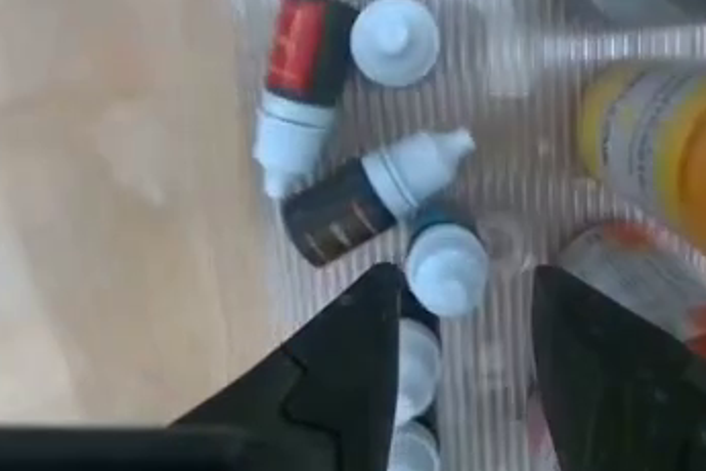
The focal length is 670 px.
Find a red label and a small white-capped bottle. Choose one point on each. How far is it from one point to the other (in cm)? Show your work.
Red label: at (297, 37), depth ≈ 14.6 cm
Small white-capped bottle: at (445, 259), depth ≈ 13.8 cm
Offset across the image ≈ 5.7 cm
Depth offset = 14.6 - 13.8 = 0.8 cm
Total distance = sqrt(offset across the image^2 + depth offset^2) = sqrt(5.7^2 + 0.8^2) = 5.8 cm
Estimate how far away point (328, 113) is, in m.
0.155
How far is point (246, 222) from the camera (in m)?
0.178
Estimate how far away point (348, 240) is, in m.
0.158
